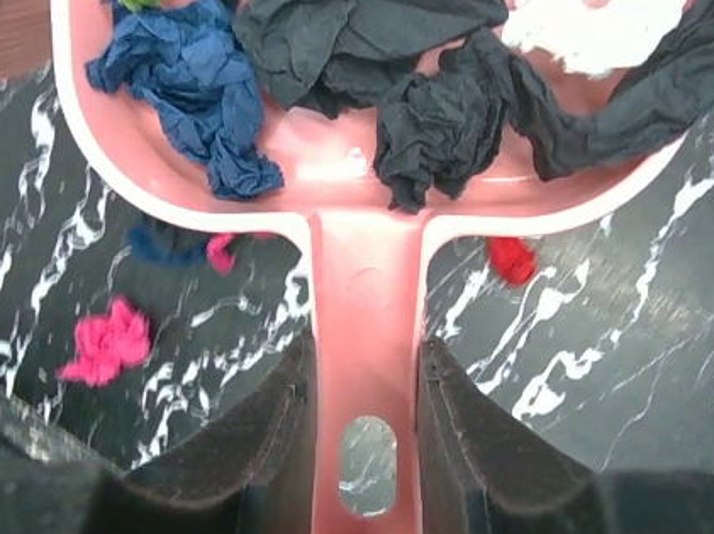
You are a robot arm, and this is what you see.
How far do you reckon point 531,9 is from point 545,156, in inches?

1.2

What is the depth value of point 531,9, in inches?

5.4

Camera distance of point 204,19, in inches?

6.0

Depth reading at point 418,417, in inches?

5.3

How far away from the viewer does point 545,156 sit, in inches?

5.5

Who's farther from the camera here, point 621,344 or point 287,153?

point 621,344

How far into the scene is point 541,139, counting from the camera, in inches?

5.5

